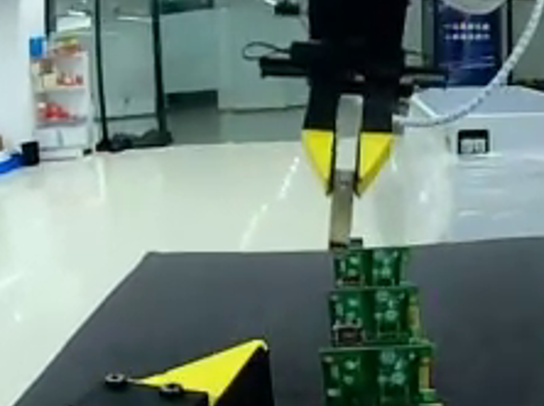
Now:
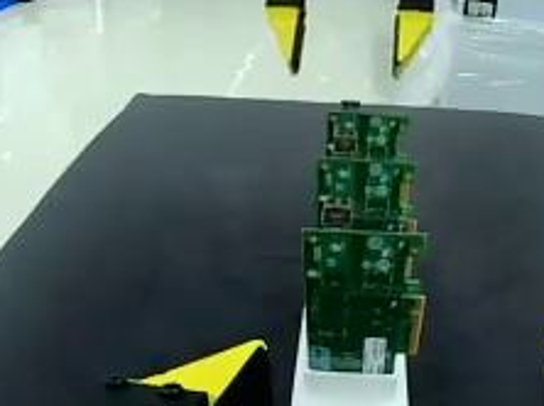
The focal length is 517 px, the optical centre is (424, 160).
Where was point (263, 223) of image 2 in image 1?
[282, 364]
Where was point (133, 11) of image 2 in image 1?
[135, 176]
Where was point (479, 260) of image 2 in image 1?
[496, 375]
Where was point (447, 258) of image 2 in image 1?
[462, 375]
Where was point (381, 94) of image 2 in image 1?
[387, 239]
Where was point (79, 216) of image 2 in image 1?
[102, 363]
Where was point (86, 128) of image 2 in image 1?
[99, 291]
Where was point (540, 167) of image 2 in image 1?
out of view
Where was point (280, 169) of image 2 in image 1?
[294, 314]
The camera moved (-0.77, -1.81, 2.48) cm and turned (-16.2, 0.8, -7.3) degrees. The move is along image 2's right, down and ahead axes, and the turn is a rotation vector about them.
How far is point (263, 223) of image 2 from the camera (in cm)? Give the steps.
In image 1: (282, 364)
Lens distortion: too large to triangulate
Depth ≈ 50.0 cm
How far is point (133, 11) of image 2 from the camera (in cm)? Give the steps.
In image 1: (135, 176)
Lens distortion: too large to triangulate
Depth ≈ 399.5 cm
